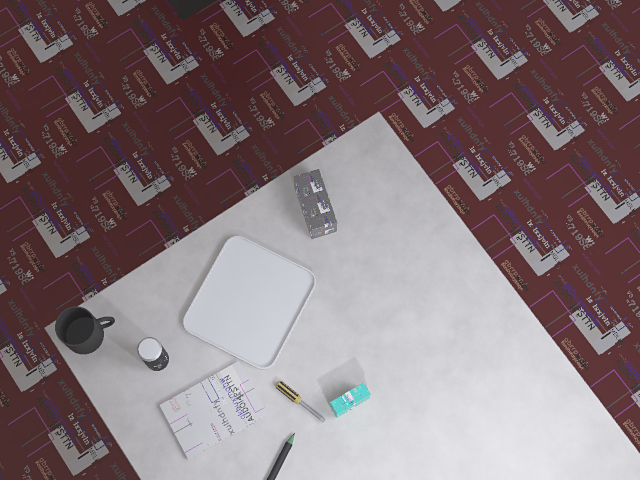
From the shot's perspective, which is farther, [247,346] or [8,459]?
[8,459]

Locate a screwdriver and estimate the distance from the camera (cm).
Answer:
(296, 398), 243.4 cm

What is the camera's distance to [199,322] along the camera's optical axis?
2.498 meters

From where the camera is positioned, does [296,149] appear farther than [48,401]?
Yes

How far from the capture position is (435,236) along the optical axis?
2562 millimetres

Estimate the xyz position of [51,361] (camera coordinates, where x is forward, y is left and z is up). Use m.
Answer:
(3.221, 0.788, -0.357)

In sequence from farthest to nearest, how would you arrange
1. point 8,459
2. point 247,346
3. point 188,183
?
point 188,183
point 8,459
point 247,346

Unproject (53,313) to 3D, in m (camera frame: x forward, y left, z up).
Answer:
(3.262, 0.792, -0.219)

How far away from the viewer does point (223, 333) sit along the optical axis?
2491 mm

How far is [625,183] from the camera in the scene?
3388 millimetres

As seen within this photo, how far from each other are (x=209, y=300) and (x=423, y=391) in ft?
1.731

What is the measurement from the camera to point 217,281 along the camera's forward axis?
99.41 inches

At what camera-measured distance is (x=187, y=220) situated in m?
3.345

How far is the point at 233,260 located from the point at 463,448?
0.672m

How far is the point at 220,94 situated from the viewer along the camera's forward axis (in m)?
3.463

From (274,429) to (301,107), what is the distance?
4.328 ft

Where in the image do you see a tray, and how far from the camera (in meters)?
(250,302), 2.512 meters

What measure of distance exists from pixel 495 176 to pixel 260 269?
1126 mm

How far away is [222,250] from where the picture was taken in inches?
99.82
